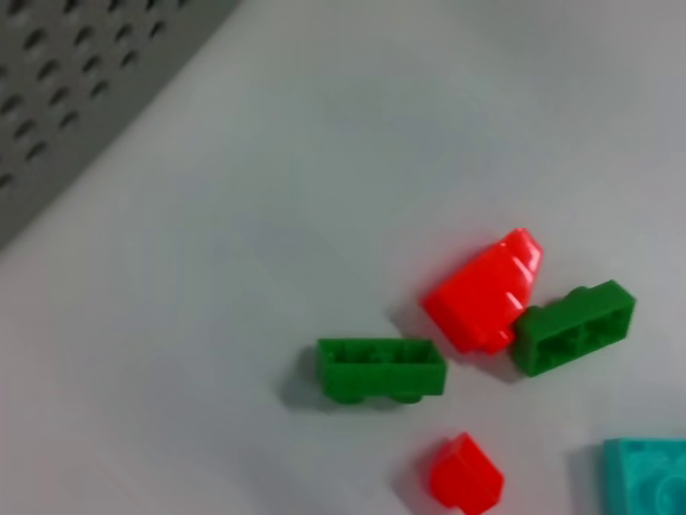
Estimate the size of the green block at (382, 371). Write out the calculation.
Actual size ~ 3.3 cm
Endpoints: (316, 371), (446, 371)
Apparent size = 446 - 316 = 130 px
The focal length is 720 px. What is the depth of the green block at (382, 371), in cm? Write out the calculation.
Depth = focal length * actual size / apparent size = 720 * 3.3 / 130 = 18.3 cm
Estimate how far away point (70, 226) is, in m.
0.195
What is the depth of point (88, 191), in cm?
19.7
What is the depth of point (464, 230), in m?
0.208
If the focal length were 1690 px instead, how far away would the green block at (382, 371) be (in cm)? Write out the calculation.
Depth = focal length * actual size / apparent size = 1690 * 3.3 / 130 = 42.9 cm
